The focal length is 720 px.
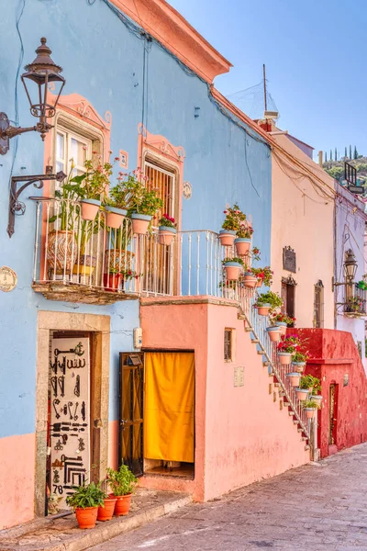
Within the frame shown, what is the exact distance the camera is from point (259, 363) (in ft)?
38.4

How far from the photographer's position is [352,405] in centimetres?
1741

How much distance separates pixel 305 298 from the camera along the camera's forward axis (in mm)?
17938

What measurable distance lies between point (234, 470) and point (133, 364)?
228cm

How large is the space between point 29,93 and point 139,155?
265 centimetres

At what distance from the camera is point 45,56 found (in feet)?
23.9

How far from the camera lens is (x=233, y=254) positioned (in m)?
12.2

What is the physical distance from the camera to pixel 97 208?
8.23m

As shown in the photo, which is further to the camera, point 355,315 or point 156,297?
point 355,315

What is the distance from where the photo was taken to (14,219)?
7852 millimetres

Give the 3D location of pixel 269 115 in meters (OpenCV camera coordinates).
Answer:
(2.09, -3.90, 17.66)

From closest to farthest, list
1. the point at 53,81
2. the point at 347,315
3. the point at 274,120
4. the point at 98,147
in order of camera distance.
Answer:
1. the point at 53,81
2. the point at 98,147
3. the point at 274,120
4. the point at 347,315

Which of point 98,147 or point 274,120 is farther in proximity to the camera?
point 274,120

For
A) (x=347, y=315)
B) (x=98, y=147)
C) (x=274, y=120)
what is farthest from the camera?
(x=347, y=315)

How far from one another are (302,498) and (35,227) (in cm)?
545

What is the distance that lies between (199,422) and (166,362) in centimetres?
102

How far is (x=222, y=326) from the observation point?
10.3 metres

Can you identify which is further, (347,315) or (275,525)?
(347,315)

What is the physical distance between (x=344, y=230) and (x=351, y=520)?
13.2 meters

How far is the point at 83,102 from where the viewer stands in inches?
360

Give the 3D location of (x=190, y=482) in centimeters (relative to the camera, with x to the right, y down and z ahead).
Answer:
(9, 279, 977)

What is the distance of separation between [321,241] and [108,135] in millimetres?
10518

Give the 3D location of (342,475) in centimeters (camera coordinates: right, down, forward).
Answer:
(279, 349, 1268)
